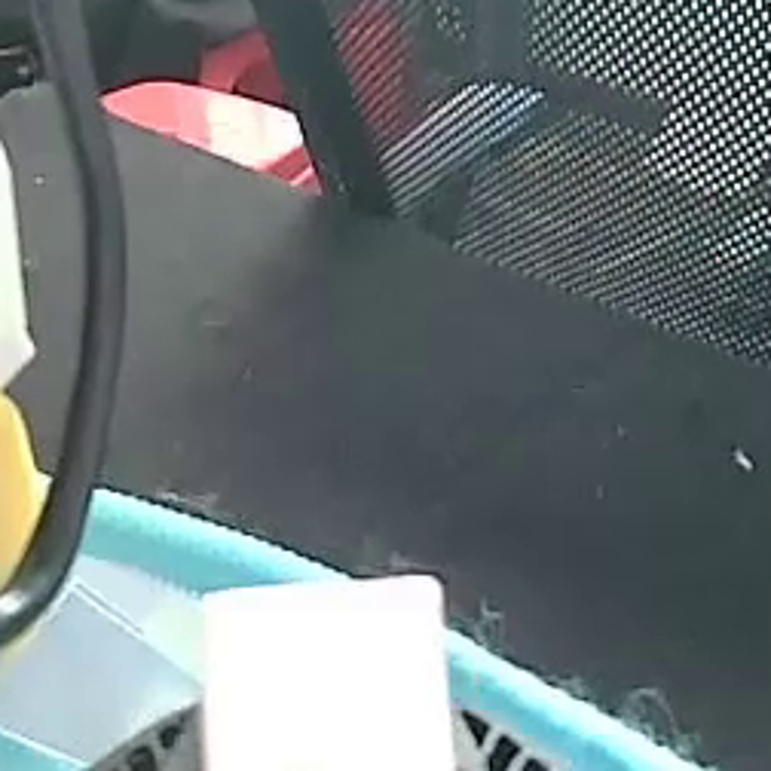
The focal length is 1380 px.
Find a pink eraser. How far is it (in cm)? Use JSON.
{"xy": [328, 702], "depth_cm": 11.6}
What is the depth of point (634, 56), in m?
0.453
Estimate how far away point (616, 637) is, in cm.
38.0
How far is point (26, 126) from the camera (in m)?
0.624
